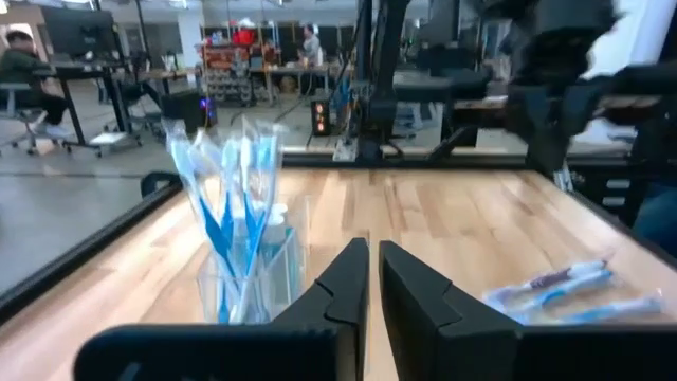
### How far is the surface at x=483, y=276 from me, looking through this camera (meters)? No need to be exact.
0.40m

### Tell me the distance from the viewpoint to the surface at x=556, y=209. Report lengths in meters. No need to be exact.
0.56m

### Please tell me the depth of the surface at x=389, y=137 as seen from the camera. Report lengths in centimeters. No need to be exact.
75cm

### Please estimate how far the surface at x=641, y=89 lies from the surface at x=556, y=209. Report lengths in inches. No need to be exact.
11in

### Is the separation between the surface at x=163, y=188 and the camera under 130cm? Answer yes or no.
yes

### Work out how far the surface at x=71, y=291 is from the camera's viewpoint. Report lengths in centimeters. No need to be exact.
39cm

